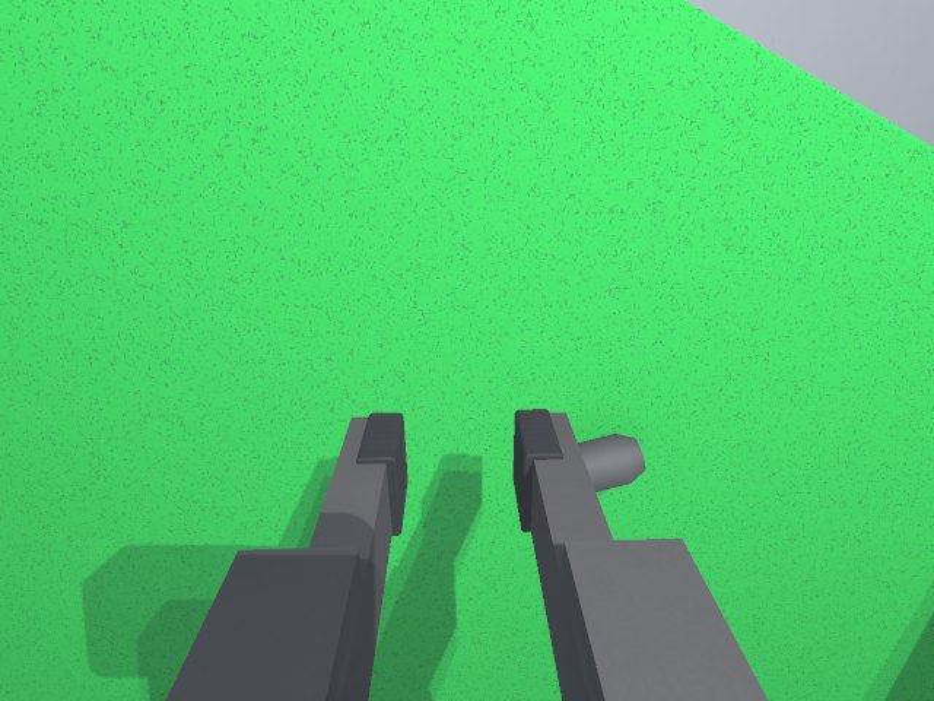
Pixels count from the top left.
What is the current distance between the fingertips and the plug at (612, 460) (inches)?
3.0 inches.
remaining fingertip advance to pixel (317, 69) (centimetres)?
5.7 centimetres.
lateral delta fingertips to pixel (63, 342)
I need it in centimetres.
14.8 centimetres left.
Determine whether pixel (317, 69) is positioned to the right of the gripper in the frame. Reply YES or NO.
NO.
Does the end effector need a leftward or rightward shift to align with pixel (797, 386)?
Right.
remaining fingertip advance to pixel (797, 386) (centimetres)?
5.7 centimetres.
